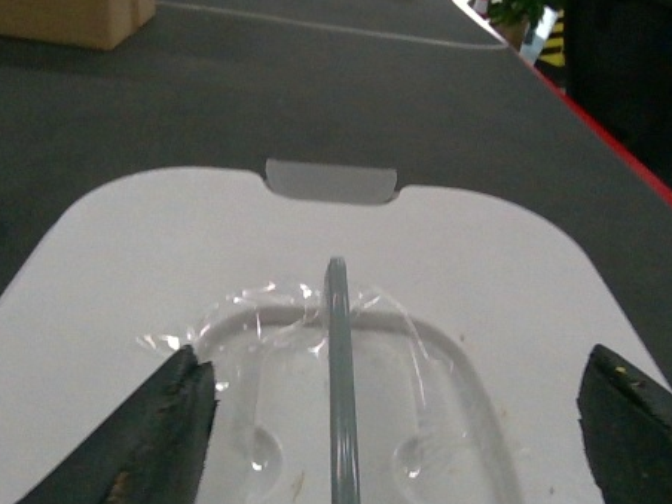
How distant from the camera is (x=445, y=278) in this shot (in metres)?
0.23

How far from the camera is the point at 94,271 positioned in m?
0.21

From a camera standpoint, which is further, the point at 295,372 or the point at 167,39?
the point at 167,39

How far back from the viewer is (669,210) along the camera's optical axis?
746 millimetres

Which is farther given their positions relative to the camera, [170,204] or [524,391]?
[170,204]

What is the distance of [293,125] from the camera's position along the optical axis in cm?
78.6

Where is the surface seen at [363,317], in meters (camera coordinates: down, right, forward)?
(0.023, 0.010, 0.210)

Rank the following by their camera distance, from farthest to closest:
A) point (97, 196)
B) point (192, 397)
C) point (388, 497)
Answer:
point (97, 196) → point (388, 497) → point (192, 397)

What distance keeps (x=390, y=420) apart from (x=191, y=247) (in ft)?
0.34

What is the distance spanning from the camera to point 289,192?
27.1cm

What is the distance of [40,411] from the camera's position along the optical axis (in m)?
0.17

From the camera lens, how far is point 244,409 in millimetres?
175

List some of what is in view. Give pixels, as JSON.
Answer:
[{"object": "grey handle", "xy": [338, 415]}]

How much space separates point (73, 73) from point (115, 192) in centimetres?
65.6

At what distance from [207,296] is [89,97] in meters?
0.65

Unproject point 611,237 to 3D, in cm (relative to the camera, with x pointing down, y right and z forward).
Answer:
(-1.7, 30.7, 66.3)

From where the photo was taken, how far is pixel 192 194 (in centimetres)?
26.2

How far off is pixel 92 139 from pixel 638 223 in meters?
0.64
